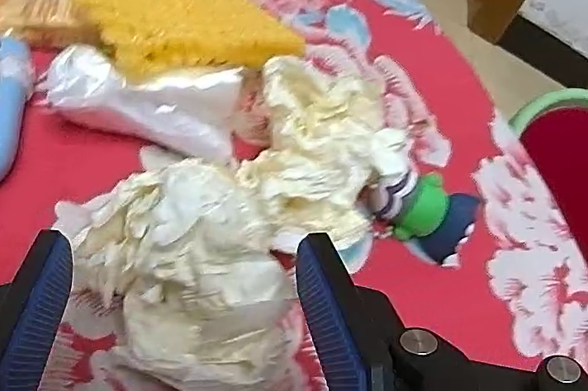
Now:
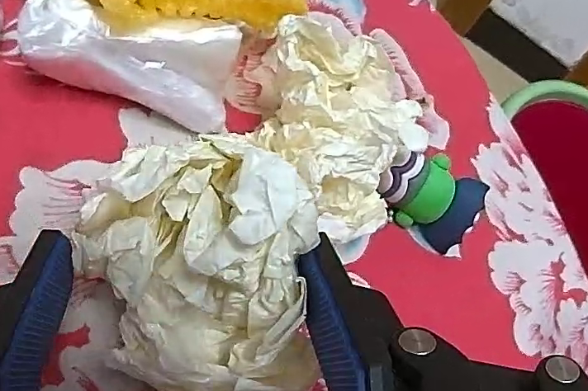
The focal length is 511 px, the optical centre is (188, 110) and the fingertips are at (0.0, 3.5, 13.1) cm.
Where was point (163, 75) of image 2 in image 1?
[174, 117]
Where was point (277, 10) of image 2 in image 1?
[272, 52]
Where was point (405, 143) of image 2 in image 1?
[378, 167]
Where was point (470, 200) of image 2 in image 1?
[463, 213]
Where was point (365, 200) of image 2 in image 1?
[342, 218]
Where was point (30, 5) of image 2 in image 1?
[56, 63]
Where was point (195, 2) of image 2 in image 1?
[198, 52]
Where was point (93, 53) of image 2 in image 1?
[113, 101]
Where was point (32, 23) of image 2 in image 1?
[59, 79]
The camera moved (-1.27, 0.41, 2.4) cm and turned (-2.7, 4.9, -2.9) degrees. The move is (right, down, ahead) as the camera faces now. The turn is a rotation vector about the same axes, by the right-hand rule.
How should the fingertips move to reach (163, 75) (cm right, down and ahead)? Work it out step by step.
Match in image 1: (174, 117)
Lens distortion: small
Corrected for the turn = (174, 117) rotated by (2.7, -4.9, 2.9) degrees = (130, 91)
Disparity in x = 130 − 163 = -33 px
Pixels from centre = 130 − 188 = -58 px
Depth = (focal length × move right − pixels from centre × move ahead) ÷ disparity = (511 × (-1.27) − (-58) × 2.4) ÷ (-33) = (-648.97 − (-139.2)) ÷ (-33) = -509.77 ÷ (-33) = 15.4 cm
Right of the camera = (x − centre x) × depth ÷ focal length = (163 − 188) × 15.4 ÷ 511 = -0.8 cm
Down from the camera = (y − centre y) × depth ÷ focal length = (75 − 110) × 15.4 ÷ 511 = -1.1 cm
Offset = (right, down, depth) − fingertips = (-0.8, -1.1, 15.4) − (0.0, 3.5, 13.1) = (-0.8, -4.6, 2.3) cm
Would the fingertips close on that exact spot? no
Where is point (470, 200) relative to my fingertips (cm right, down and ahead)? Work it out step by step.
Match in image 1: (463, 213)
Lens distortion: significant, but it mostly cancels in the depth
Corrected for the turn = (463, 213) rotated by (2.7, -4.9, 2.9) degrees = (402, 197)
Disparity in x = 402 − 470 = -68 px
Pixels from centre = 402 − 188 = 214 px
Depth = (focal length × move right − pixels from centre × move ahead) ÷ disparity = (511 × (-1.27) − 214 × 2.4) ÷ (-68) = (-648.97 − 513.6) ÷ (-68) = -1162.57 ÷ (-68) = 17.1 cm
Right of the camera ≈ 10.7 cm
Down from the camera ≈ 3.4 cm
Offset = (right, down, depth) − fingertips = (10.7, 3.4, 17.1) − (0.0, 3.5, 13.1) = (10.7, -0.1, 4.0) cm
Would the fingertips close on that exact spot? no
